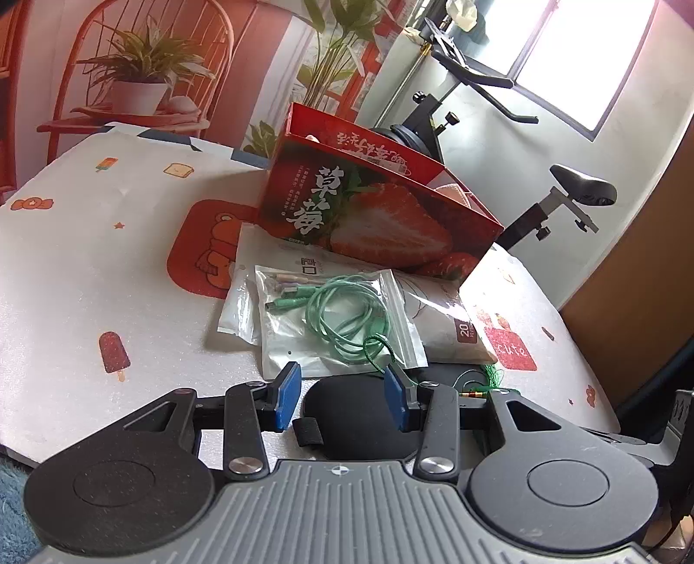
Operator: What depth does the camera see the spot at x=299, y=106 at (cm)?
Robot: 46.5 centimeters.
Operator: What depth does the camera see the spot at x=181, y=355 at (cm)?
Robot: 22.5 centimeters.
Operator: What depth does the camera see the spot at x=418, y=362 at (cm)?
Robot: 30.0 centimeters.
